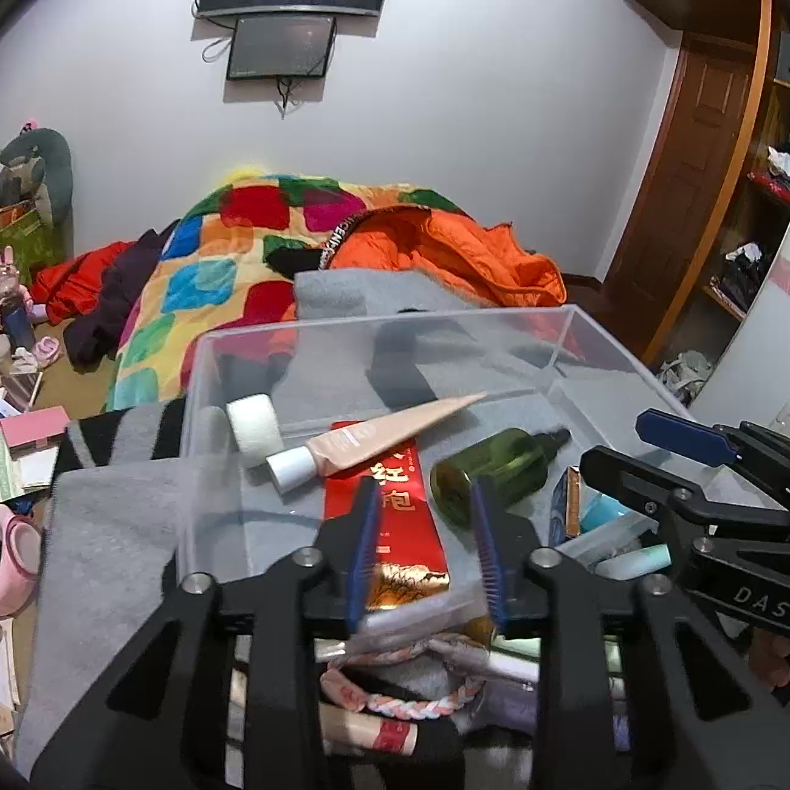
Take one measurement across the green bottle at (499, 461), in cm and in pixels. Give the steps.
Actual span ≈ 3.8 cm
Endpoints: (488, 437), (518, 500)
Apparent span = √((518 - 488)² + (500 - 437)²) = 70 px
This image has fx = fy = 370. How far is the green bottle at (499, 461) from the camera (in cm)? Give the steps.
Depth = focal length · actual span / apparent span = 370 · 3.8 / 70 = 20.1 cm
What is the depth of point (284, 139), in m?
1.21
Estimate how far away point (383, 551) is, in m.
0.15
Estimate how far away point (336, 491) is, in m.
0.19
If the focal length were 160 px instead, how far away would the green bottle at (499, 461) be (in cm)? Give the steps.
Depth = focal length · actual span / apparent span = 160 · 3.8 / 70 = 8.7 cm
